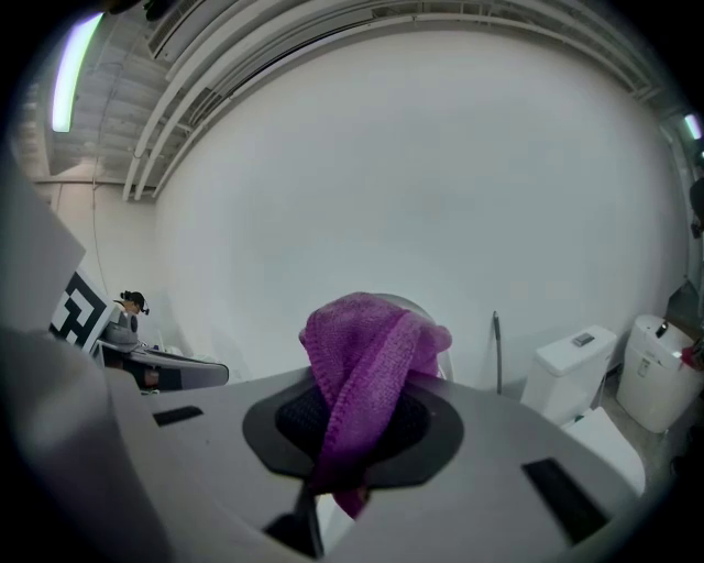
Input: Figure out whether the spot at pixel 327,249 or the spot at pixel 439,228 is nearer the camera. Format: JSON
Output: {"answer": "spot at pixel 439,228"}
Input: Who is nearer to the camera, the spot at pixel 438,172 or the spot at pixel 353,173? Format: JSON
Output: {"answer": "spot at pixel 438,172"}
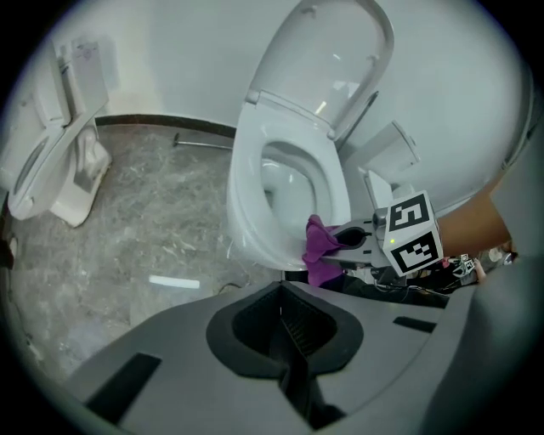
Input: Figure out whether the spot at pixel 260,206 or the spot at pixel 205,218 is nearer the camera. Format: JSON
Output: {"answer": "spot at pixel 260,206"}
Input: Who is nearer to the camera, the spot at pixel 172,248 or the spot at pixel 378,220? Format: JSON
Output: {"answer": "spot at pixel 378,220"}
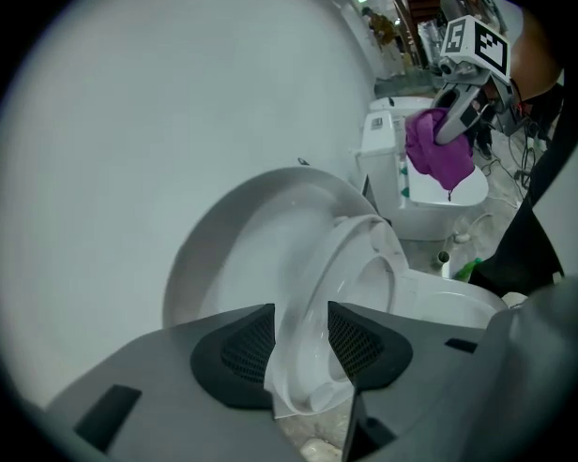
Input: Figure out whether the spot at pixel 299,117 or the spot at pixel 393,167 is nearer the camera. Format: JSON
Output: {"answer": "spot at pixel 393,167"}
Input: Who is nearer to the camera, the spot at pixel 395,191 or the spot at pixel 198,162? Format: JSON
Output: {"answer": "spot at pixel 198,162"}
